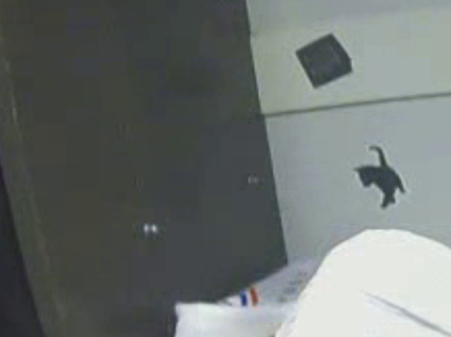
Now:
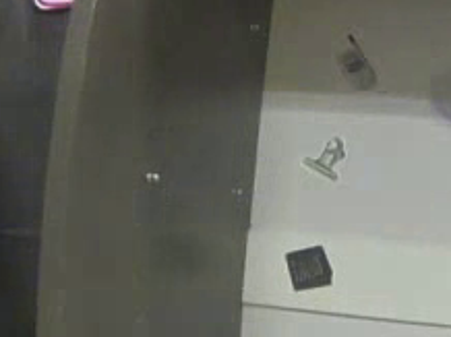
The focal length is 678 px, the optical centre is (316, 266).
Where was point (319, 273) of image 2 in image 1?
[337, 64]
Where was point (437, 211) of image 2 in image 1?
out of view
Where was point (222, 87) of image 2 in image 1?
out of view
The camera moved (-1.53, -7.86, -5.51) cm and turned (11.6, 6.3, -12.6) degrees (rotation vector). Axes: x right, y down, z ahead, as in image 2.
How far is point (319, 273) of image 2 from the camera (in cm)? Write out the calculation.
Match in image 1: (337, 64)
Lens distortion: too large to triangulate
Depth by eye ≈ 58.7 cm
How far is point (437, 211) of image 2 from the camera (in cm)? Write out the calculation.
Match in image 1: out of view, so can't triangulate
Depth by eye ≈ 56.8 cm
